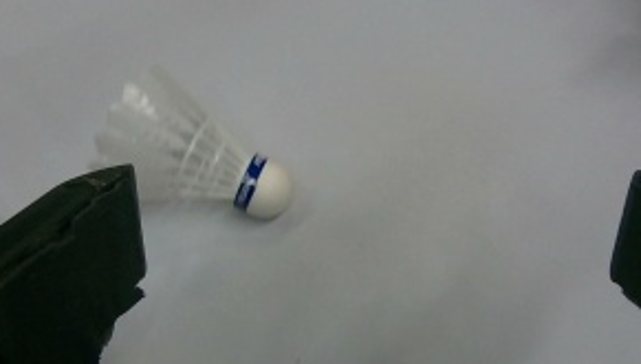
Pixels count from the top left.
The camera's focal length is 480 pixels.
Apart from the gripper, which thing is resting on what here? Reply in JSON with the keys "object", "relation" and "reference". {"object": "white shuttlecock with a blue band", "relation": "on", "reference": "plain pale surface"}
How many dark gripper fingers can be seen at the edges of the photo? There are two dark gripper fingers in view.
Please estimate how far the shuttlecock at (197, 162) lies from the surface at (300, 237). 6.0 centimetres
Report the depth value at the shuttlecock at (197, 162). 22.6 centimetres
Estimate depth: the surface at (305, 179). 24.0 centimetres
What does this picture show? A white shuttlecock with a blue band lies on a plain pale surface, with dark gripper fingers at the left and right edges of the view.
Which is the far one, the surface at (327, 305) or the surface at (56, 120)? The surface at (56, 120)
